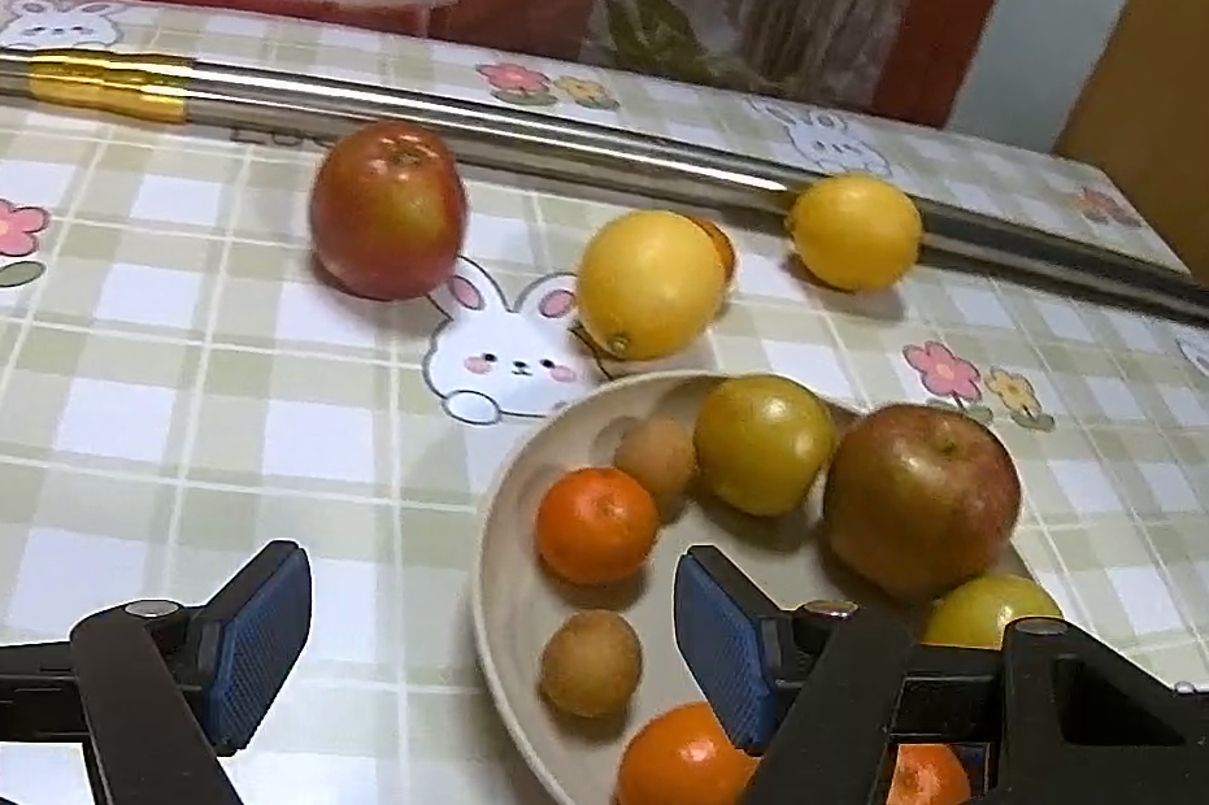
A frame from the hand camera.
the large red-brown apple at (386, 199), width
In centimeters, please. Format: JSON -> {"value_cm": 5.7}
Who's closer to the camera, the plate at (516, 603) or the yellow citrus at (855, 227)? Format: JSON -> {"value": "plate"}
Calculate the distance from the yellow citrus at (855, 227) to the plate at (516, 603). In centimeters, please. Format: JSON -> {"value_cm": 25.0}
